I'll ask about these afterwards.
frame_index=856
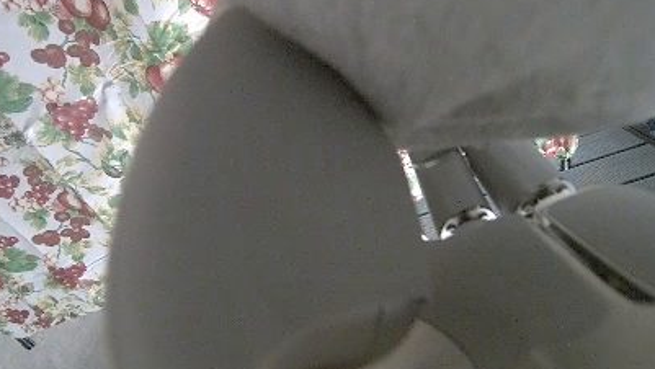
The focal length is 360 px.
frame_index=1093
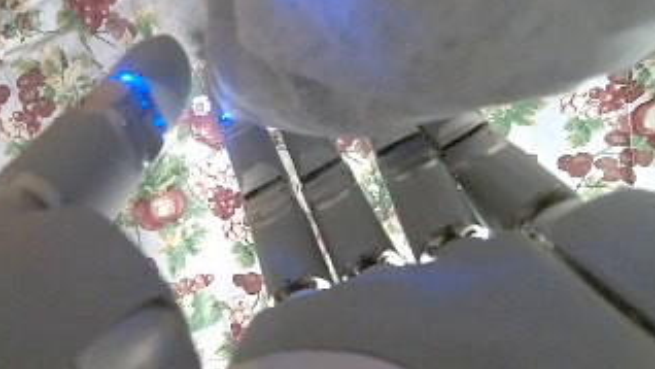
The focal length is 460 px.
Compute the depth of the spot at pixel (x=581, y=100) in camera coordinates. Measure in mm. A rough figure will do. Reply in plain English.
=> Around 718 mm.
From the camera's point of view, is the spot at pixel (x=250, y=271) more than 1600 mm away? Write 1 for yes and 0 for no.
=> 0
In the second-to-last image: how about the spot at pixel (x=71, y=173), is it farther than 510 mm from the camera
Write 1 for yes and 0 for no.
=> 1
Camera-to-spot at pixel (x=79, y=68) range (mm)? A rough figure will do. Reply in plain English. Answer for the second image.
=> Around 664 mm.
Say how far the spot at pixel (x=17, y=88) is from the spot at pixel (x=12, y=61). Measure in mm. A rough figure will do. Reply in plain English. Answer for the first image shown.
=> About 48 mm apart.
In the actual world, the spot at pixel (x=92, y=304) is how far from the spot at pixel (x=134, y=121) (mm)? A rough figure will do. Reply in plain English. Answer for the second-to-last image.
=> 528 mm
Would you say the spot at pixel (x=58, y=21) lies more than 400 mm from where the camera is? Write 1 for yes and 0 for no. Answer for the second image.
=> 1
